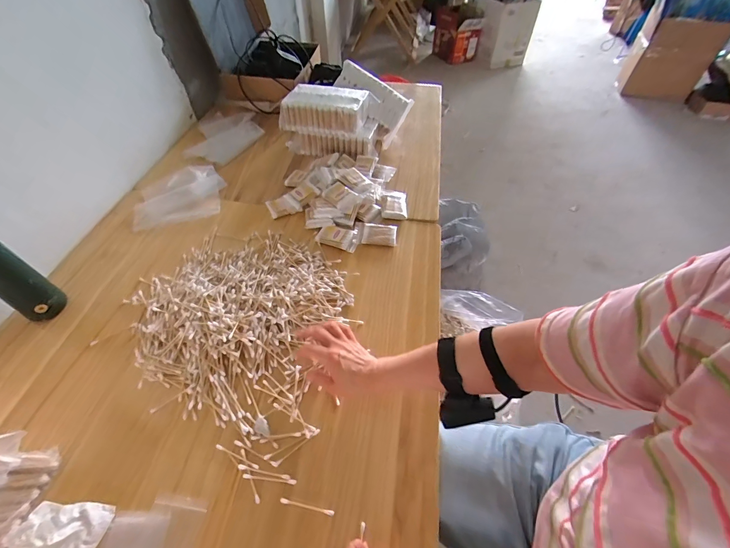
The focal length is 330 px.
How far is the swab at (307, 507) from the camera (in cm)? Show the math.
Edges: (279, 500), (334, 514)
Physical size ~ 7.8 cm
Apparent size = sqrt((334 - 279)**2 + (514 - 500)**2) = 57 px
Depth = focal length * physical size / apparent size = 330 * 7.8 / 57 = 45.2 cm
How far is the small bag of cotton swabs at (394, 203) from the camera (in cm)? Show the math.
Edges: (394, 191), (394, 220)
Physical size ~ 7.4 cm
Apparent size = 220 - 191 = 29 px
Depth = focal length * physical size / apparent size = 330 * 7.4 / 29 = 84.2 cm
